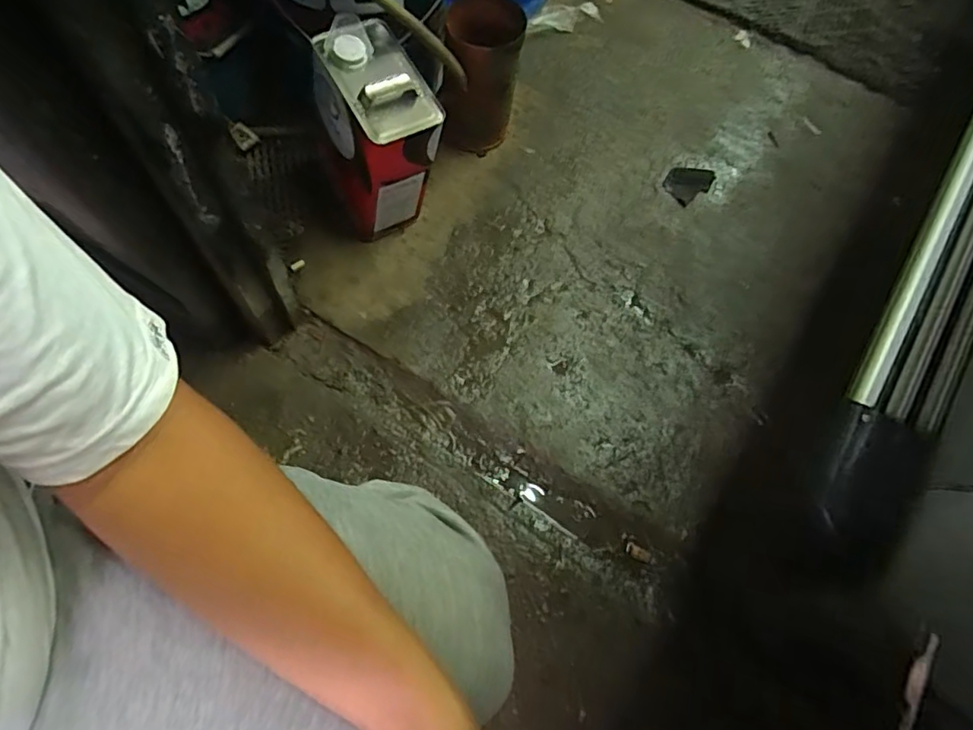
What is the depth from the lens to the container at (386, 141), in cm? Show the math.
Edges: (347, 14), (381, 236)
True size across the line of sight ≈ 32.0 cm
Apparent size = √((381 - 347)² + (236 - 14)²) = 225 px
Focal length ≈ 590 px
Distance from the camera = focal length · true size / apparent size = 590 · 32.0 / 225 = 83.9 cm
